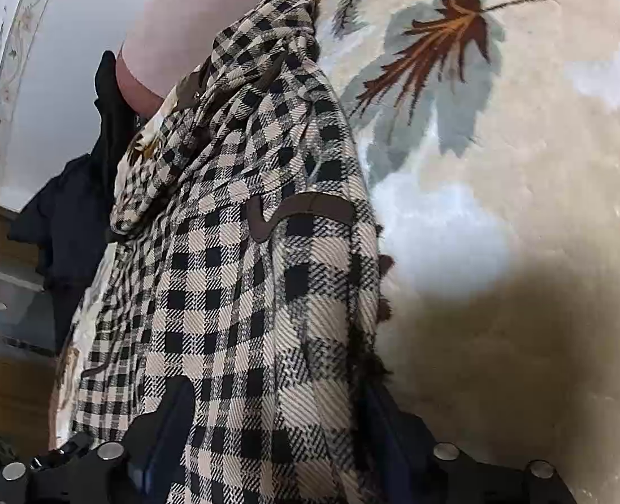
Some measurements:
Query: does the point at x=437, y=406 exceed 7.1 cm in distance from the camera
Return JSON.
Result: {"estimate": true}
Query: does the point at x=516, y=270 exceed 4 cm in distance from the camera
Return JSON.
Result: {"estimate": true}
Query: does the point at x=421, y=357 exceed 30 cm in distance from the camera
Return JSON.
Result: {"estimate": false}
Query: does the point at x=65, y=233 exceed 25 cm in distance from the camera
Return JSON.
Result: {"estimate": true}
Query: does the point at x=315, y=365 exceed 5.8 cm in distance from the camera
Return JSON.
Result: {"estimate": true}
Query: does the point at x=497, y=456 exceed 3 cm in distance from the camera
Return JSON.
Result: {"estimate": true}
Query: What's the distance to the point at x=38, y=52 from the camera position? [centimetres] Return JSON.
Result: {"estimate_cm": 67.5}
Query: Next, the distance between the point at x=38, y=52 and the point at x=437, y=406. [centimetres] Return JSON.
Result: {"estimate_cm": 121.5}
